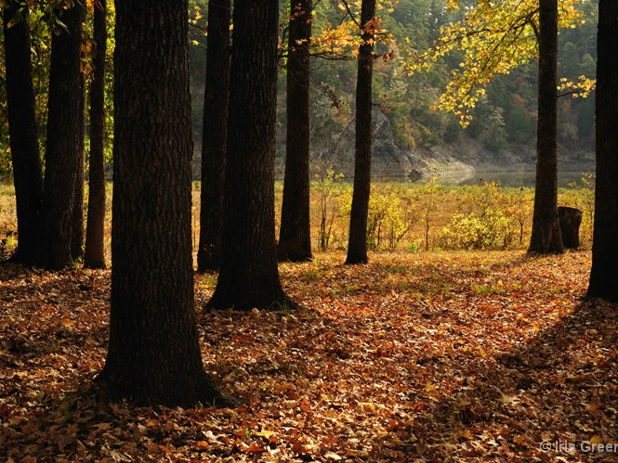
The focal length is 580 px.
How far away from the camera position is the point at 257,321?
7454 mm

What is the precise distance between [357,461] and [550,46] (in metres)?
13.3

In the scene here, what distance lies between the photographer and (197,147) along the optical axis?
259 ft

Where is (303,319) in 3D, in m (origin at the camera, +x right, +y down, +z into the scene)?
(-0.07, 1.18, 7.82)

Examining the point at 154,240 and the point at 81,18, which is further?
the point at 81,18

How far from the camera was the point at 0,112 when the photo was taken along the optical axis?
12.8m

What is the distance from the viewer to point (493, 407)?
5.37m

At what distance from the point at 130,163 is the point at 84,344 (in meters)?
2.84

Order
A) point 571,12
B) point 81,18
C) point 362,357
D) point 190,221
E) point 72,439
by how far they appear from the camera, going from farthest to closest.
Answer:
point 571,12 > point 81,18 > point 362,357 > point 190,221 > point 72,439

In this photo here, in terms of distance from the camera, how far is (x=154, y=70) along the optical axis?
15.1 feet

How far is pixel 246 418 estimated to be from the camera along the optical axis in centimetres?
486

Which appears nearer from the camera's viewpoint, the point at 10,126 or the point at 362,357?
the point at 362,357

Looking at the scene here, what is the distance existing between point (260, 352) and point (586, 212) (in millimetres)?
17556

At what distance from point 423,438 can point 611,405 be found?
1.91 m

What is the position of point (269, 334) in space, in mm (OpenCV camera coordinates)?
(-474, 1253, 7084)

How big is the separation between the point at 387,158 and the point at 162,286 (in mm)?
76497

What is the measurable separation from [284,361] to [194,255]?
944 cm

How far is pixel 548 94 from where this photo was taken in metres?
14.6

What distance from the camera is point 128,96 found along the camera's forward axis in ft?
15.2

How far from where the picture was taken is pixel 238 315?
7629mm

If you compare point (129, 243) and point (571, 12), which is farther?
point (571, 12)

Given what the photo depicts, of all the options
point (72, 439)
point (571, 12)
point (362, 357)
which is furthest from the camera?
point (571, 12)

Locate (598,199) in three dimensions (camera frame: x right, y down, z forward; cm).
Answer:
(434, -47, 867)
